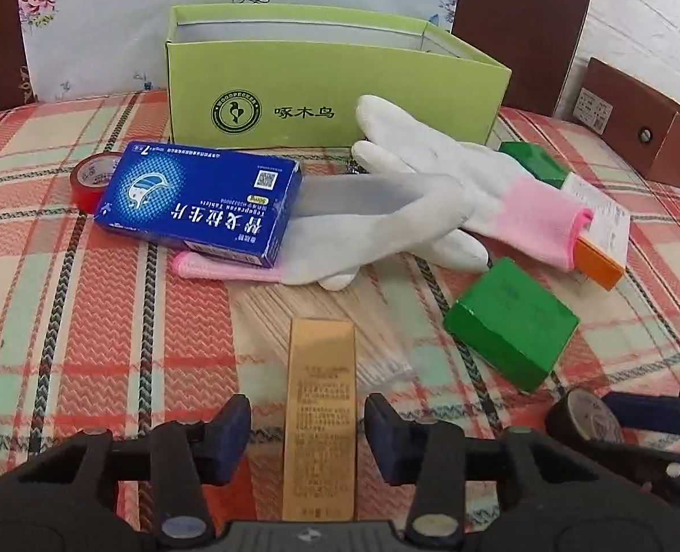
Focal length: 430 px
quick check: the spot at pixel (x=551, y=335) or the spot at pixel (x=332, y=330) closer to cam?
spot at pixel (x=332, y=330)
Say which is nearer to the lens: the spot at pixel (x=23, y=515) or the spot at pixel (x=248, y=115).
spot at pixel (x=23, y=515)
If I'm looking through this camera, how far away is the spot at pixel (x=59, y=26) in cm? Digits only.
31.1
What distance separates the spot at pixel (x=211, y=142) from the camera in cm? Digits only.
29.1
Tell me the distance between the spot at pixel (x=211, y=142) and the spot at pixel (x=551, y=335). Measure in cm. Digits only.
25.7
Estimate depth: the spot at pixel (x=10, y=452). Measure in cm. Digits only.
12.4
